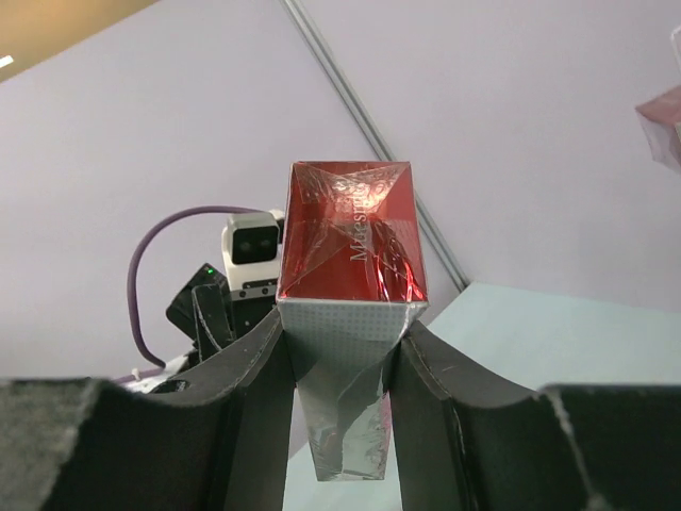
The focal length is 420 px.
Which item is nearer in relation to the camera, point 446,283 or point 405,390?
point 405,390

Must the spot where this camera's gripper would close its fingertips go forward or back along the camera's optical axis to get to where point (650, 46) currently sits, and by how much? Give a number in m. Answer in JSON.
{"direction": "forward", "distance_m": 0.318}

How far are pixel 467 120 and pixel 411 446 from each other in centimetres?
75.7

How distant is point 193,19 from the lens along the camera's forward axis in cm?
84.7

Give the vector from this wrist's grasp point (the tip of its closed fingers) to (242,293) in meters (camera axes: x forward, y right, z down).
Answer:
(0.219, -0.090, 0.014)

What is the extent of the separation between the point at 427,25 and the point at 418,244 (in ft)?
2.29

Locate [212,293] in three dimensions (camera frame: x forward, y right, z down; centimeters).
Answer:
(33.8, -10.8, 2.8)

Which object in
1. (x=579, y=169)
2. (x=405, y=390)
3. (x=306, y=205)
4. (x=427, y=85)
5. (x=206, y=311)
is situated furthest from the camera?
(x=427, y=85)

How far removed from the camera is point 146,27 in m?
0.82

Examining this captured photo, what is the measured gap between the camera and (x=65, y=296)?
0.80 meters

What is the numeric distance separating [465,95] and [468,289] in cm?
54.7

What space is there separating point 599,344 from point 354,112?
0.69 metres

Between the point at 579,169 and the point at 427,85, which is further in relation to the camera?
the point at 427,85

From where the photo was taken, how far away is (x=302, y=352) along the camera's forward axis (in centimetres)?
12.1

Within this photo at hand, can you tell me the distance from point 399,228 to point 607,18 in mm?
543

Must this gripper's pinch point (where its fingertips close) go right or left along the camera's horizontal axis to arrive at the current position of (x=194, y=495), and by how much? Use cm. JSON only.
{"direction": "left", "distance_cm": 1.9}

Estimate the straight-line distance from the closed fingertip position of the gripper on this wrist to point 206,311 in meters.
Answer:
0.21

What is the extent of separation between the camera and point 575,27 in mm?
513

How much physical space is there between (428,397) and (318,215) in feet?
0.20

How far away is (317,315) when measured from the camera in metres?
0.11

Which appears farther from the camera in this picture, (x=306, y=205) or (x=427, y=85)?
(x=427, y=85)

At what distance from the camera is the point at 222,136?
0.89 meters

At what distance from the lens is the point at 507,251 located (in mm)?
920

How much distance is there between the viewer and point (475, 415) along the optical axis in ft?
0.15

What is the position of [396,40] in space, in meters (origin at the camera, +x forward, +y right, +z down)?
(0.759, 0.094, -0.399)

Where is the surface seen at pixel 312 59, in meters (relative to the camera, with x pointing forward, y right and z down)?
(0.946, -0.075, -0.455)

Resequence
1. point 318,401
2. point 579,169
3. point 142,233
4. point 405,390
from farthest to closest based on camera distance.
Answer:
point 142,233
point 579,169
point 318,401
point 405,390
